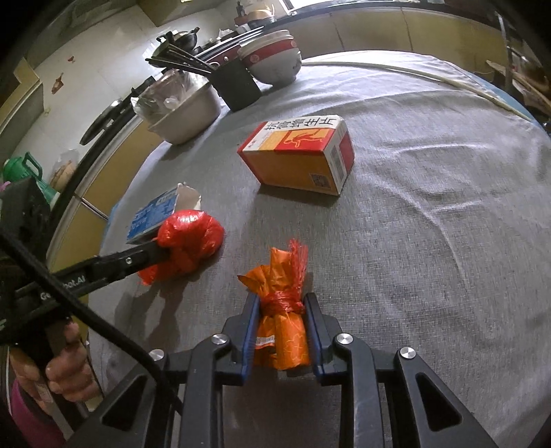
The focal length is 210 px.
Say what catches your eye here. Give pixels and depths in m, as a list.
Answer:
- orange box (300, 153): 0.137 m
- orange wrapper (281, 324): 0.096 m

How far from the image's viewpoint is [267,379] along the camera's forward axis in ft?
0.38

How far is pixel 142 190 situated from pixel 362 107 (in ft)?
1.43

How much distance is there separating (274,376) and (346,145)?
0.568 feet

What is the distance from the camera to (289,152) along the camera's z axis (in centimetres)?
14.1

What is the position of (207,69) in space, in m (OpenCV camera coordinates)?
(-0.142, -0.346, 0.297)

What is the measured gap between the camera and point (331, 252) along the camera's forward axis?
0.14 metres

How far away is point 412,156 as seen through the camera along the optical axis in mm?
147

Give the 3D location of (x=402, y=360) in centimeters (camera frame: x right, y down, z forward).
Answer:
(4.5, 4.2, 5.9)

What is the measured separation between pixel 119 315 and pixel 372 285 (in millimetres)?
299

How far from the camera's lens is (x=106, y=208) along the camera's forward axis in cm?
46.9

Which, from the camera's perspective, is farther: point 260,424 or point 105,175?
point 105,175

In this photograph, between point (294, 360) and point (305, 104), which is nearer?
point (294, 360)

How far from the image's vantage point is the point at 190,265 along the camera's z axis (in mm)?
174

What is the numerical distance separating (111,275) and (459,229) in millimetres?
235

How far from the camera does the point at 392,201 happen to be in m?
0.14

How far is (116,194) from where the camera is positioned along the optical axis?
48.9 centimetres

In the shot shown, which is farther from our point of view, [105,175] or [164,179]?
[105,175]
